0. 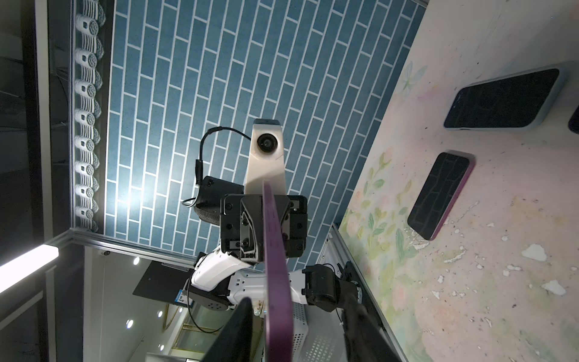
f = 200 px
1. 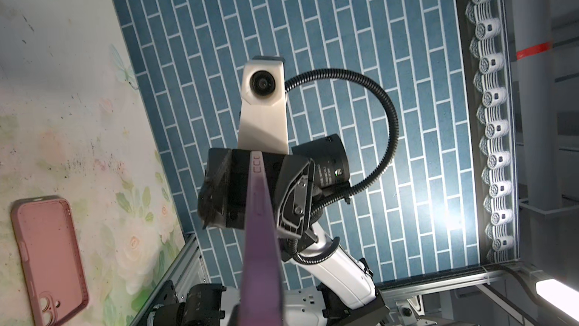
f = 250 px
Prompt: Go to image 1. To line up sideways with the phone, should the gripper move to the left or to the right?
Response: left

